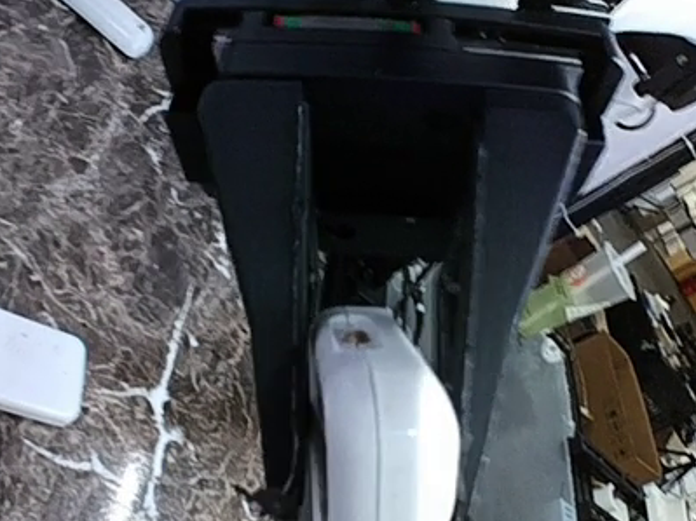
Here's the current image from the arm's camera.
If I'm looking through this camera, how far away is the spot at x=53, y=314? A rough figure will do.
34 cm.
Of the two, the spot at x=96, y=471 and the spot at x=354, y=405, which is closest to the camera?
The spot at x=354, y=405.
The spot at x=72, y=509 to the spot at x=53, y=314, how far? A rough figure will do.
12 cm.
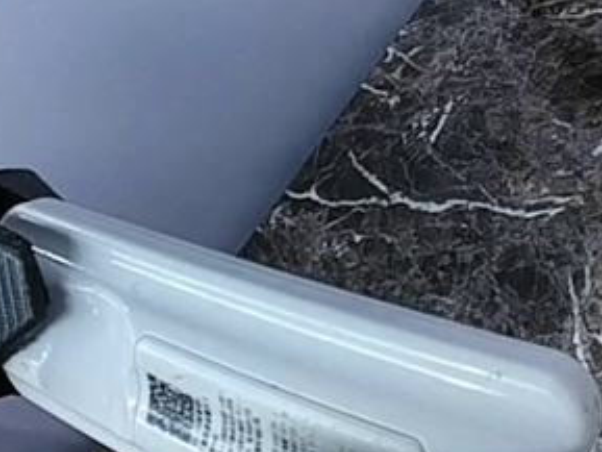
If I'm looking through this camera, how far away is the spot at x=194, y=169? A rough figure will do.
63 cm.
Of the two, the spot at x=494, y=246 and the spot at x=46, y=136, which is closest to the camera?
The spot at x=494, y=246.
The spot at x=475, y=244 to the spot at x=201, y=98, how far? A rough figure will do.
29 cm.
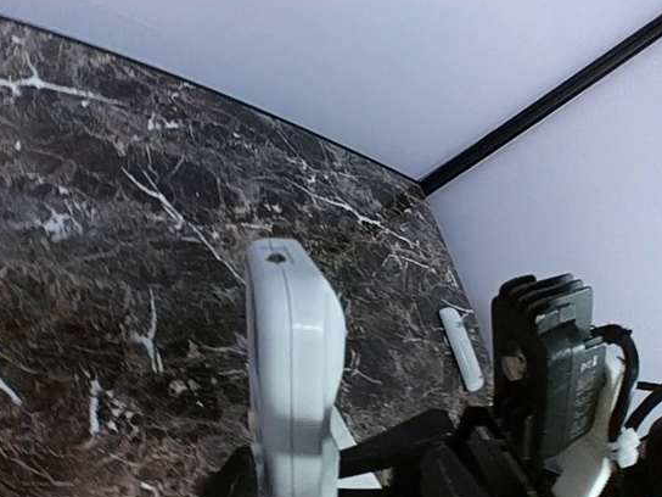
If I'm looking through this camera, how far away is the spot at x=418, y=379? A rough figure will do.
53 cm.
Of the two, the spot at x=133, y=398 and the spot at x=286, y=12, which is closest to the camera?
The spot at x=133, y=398.
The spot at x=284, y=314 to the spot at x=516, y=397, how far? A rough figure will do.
9 cm.
